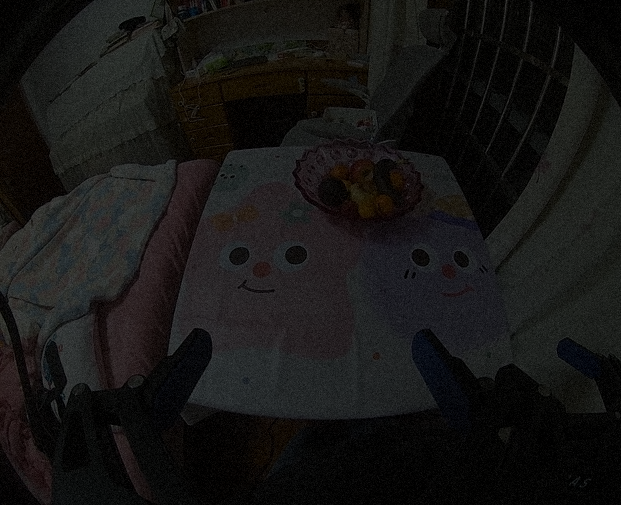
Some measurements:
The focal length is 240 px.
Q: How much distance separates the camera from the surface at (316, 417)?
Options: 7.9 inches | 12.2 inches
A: 12.2 inches
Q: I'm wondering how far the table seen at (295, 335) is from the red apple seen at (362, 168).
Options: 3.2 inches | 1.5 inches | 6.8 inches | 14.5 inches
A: 14.5 inches
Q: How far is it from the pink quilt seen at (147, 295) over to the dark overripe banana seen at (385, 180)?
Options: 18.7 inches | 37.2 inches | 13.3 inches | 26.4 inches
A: 26.4 inches
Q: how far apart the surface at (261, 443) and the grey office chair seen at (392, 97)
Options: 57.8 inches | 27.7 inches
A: 57.8 inches
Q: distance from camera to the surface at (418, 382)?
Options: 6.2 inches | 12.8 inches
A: 12.8 inches
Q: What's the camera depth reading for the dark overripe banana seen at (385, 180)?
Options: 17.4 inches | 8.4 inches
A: 17.4 inches
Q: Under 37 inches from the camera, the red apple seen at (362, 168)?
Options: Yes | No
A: Yes
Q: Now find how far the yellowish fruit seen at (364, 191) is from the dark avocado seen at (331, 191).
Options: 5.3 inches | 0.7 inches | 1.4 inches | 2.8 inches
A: 2.8 inches
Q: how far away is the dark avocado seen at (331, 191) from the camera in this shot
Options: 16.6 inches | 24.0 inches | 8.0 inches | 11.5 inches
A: 16.6 inches
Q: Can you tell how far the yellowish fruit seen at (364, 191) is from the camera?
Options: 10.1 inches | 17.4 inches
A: 17.4 inches
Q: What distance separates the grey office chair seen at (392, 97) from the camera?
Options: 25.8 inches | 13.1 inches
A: 25.8 inches
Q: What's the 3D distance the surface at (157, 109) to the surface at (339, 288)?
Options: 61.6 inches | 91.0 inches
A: 61.6 inches
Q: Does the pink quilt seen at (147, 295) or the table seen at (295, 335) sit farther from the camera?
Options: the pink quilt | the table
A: the pink quilt
